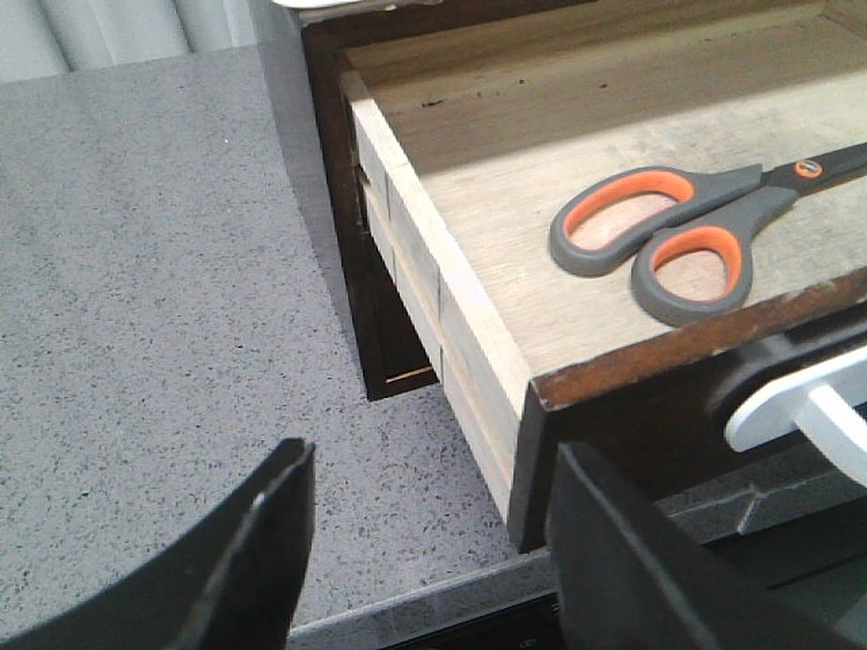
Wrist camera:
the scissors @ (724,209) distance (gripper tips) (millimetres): 211
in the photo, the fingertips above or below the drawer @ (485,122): below
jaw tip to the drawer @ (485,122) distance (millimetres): 244
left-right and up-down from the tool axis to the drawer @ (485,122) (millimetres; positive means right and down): [29, -38]
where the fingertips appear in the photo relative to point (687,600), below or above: above
